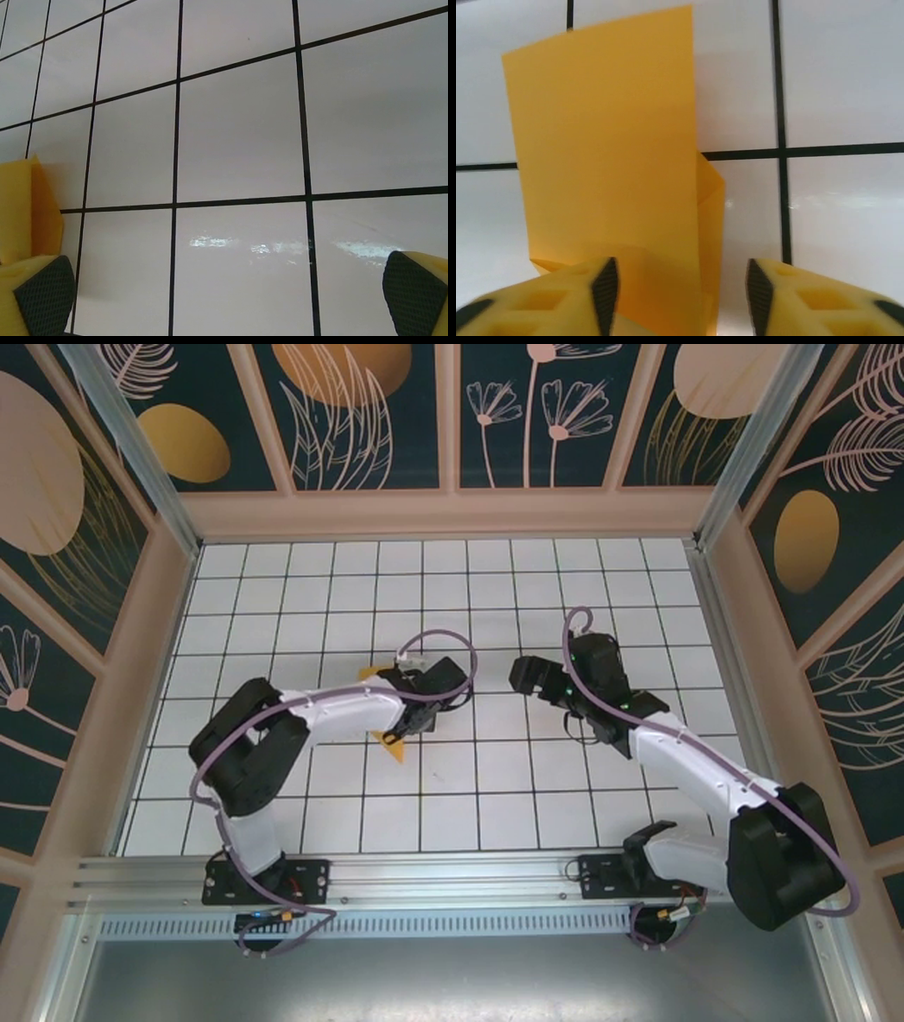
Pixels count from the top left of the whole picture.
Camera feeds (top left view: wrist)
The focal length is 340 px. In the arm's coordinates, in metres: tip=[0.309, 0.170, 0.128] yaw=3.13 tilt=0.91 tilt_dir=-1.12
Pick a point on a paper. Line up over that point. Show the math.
Paper: at (26, 210)
Where the gripper would land: (332, 263)
Error right in the image ~ -0.259 m
Error up in the image ~ 0.046 m
Image right, in the arm's axes = (cos(yaw), sin(yaw)) = (cos(3.13), sin(3.13)) = (-1.000, 0.012)
Image up, in the arm's axes = (-sin(yaw), cos(yaw)) = (-0.012, -1.000)
Move = error right * image right + error up * image up = -0.259 * (-1.000, 0.012) + 0.046 * (-0.012, -1.000) = (0.258, -0.049) m
Goal = tip + move = (0.309, 0.170) + (0.258, -0.049) = (0.567, 0.121) m
Distance to move = sqrt(0.258**2 + (-0.049)**2) = 0.263 m
Lined up before moving (within 0.02 m)? 0.263 >= 0.02, so no
